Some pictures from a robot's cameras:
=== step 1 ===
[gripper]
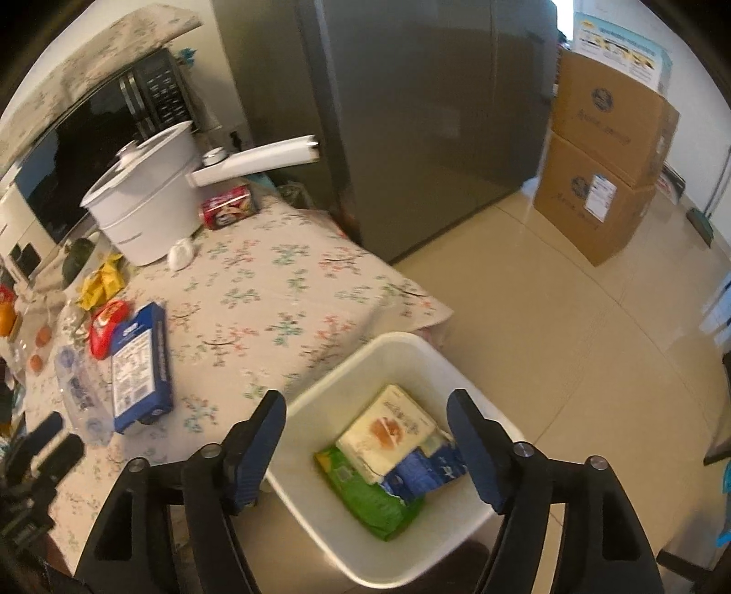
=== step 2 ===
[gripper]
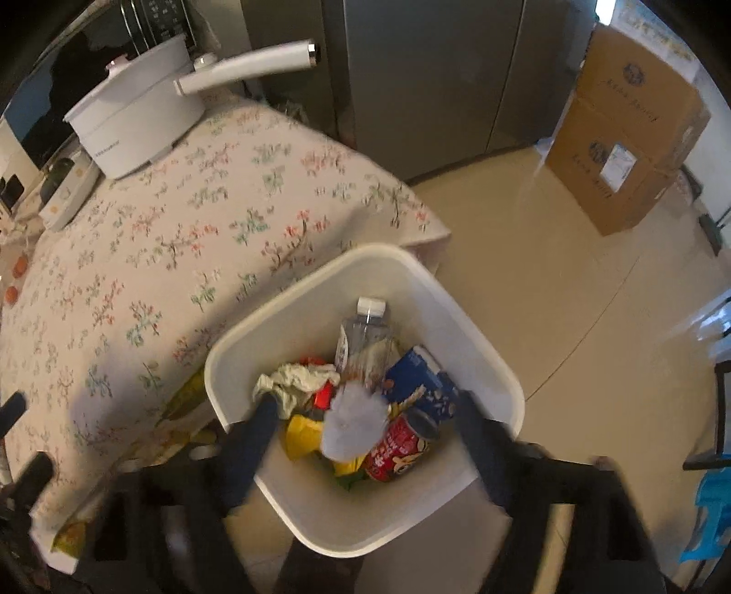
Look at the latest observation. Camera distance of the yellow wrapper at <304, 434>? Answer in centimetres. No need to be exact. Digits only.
27
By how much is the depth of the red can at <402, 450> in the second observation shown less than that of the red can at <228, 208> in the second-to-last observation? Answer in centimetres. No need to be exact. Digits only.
10
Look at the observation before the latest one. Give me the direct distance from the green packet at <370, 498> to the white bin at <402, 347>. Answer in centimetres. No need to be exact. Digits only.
24
